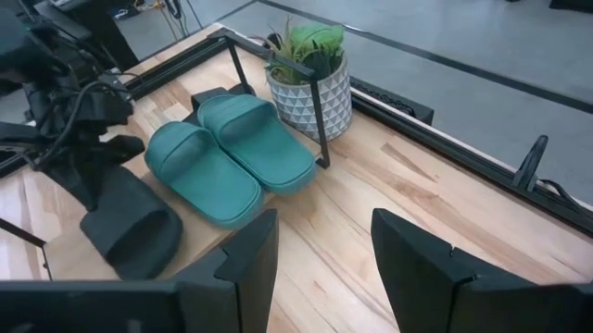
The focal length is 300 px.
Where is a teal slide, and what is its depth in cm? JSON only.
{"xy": [239, 117], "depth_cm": 44.9}
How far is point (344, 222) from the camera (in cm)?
42.7
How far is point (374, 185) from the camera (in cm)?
45.6
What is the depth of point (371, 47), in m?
2.269
